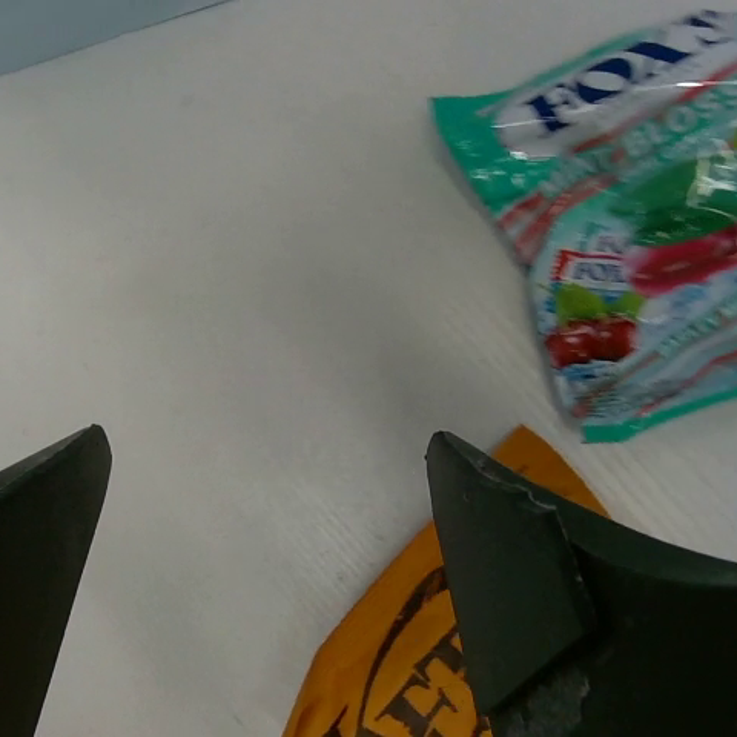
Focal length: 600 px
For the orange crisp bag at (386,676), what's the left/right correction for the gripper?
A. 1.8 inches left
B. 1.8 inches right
B
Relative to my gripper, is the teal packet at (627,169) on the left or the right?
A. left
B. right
B
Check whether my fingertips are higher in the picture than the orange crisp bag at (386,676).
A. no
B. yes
B
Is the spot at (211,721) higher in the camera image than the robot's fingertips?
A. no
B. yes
A
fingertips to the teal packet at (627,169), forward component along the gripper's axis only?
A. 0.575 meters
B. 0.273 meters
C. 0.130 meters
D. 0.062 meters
C
